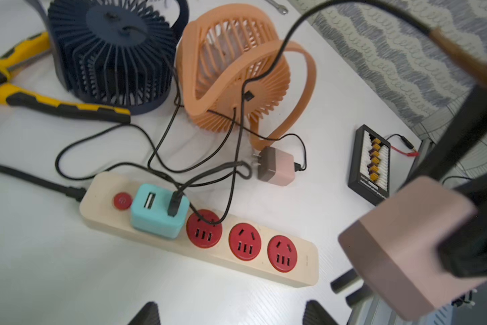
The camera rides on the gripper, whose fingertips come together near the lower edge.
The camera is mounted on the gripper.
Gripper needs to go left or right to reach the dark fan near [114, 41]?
left
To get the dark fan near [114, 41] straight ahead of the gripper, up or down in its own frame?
up
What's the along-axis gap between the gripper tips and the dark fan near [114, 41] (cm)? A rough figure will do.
21 centimeters
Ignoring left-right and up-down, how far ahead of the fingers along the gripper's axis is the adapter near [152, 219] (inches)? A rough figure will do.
3 inches
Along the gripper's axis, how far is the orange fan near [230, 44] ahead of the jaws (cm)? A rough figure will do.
21 centimeters
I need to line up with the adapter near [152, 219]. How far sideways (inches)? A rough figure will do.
left by 2 inches
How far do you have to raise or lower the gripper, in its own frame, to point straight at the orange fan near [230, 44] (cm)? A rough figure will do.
up by 10 centimeters
